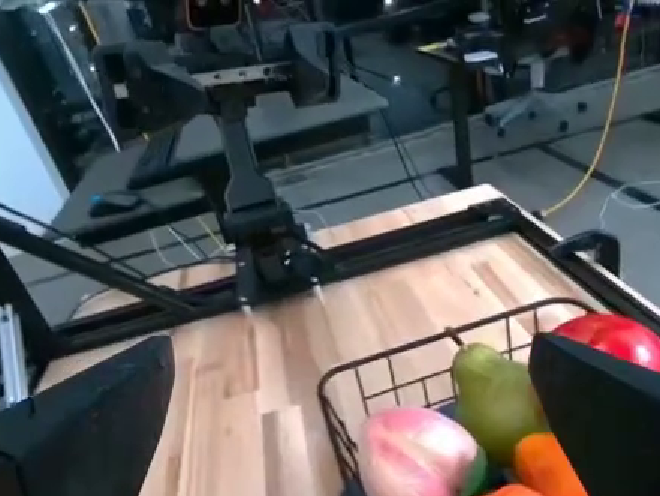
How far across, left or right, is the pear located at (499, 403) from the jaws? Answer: right by 11.9 centimetres
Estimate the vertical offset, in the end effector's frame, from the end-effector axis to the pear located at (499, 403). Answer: down by 15.0 centimetres
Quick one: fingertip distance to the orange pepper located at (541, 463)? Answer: approx. 23.4 centimetres
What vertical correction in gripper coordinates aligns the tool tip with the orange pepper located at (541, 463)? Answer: down by 15.1 centimetres
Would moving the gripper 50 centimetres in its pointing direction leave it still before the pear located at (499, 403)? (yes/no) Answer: no
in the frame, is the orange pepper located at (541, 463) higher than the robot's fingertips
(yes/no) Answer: no
